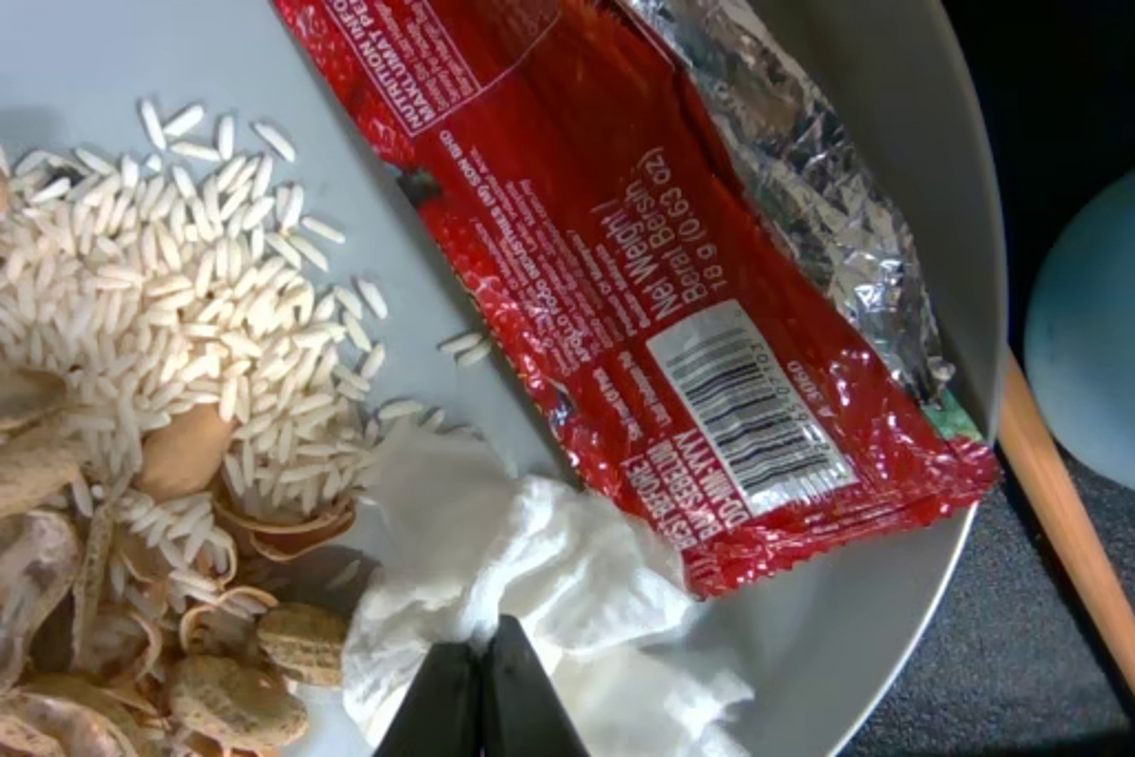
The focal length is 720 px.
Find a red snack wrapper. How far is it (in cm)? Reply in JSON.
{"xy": [735, 419], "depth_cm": 10.7}
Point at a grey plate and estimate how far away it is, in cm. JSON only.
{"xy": [819, 629], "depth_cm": 12.1}
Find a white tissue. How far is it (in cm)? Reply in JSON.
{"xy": [523, 550], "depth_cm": 10.5}
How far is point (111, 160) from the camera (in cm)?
10.5
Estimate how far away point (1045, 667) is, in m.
0.135
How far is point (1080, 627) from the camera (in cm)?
13.4
